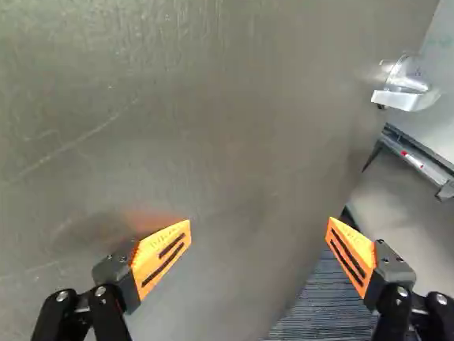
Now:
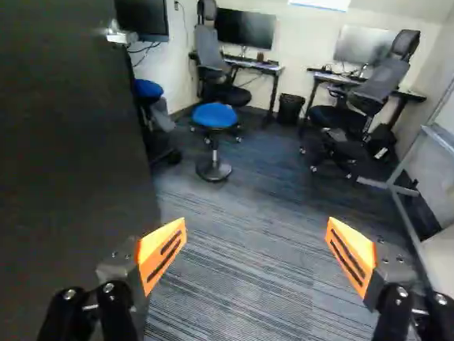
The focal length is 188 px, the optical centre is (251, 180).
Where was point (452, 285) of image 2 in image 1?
[370, 219]
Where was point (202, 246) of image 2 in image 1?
hidden
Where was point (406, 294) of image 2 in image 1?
on the gripper
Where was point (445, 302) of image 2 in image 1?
on the gripper
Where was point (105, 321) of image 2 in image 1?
on the gripper
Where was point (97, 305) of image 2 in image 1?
on the gripper
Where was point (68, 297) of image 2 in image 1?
on the gripper
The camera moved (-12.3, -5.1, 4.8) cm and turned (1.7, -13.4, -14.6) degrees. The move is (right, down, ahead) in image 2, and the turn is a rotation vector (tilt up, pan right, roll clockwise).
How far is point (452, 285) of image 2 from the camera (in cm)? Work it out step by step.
In image 1: (370, 219)
Lens distortion: too large to triangulate
Depth by eye ≈ 97.6 cm
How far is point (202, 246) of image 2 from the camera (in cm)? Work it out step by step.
In image 1: hidden, so can't triangulate
Depth by eye ≈ 113.3 cm
